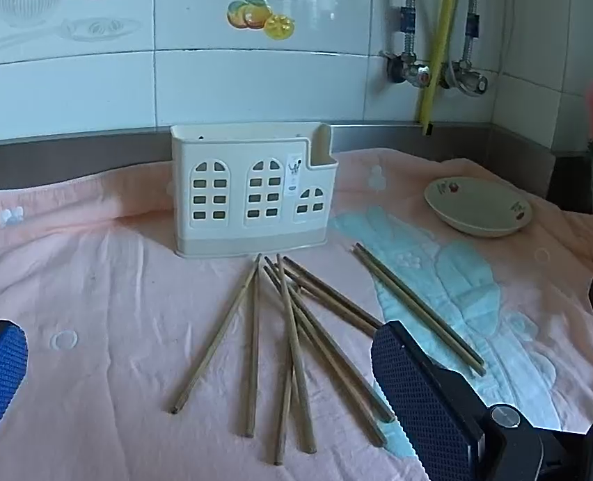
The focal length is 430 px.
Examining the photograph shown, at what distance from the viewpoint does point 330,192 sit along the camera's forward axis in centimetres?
52.3

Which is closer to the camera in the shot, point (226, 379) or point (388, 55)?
point (226, 379)

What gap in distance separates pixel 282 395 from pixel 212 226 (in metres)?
0.223

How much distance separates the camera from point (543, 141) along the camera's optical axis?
69.0cm

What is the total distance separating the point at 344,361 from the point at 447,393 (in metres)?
0.293

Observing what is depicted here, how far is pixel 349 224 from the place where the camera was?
1.992 ft

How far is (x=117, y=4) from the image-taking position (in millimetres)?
449

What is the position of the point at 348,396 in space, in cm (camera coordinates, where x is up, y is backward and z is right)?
(-12.7, -33.5, 4.7)

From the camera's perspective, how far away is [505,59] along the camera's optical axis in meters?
0.726

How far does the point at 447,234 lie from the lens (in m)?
0.608

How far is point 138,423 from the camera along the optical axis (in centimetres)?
28.1

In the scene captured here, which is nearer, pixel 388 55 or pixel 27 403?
pixel 27 403

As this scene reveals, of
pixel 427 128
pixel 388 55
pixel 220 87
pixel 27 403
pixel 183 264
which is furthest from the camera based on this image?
pixel 427 128

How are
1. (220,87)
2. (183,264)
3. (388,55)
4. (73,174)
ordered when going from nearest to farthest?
(183,264) → (73,174) → (220,87) → (388,55)

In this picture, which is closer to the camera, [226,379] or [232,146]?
[226,379]

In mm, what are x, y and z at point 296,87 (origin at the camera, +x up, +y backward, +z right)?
(224, -608, 6)

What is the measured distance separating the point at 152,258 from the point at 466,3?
647 millimetres

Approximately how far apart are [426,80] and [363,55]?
106 millimetres

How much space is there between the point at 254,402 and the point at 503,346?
26.4cm

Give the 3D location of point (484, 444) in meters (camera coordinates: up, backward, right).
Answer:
(-0.040, -0.072, 0.039)

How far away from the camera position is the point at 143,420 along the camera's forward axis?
28.5cm

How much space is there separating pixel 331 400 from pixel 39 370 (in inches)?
9.58

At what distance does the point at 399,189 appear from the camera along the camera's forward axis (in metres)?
0.698
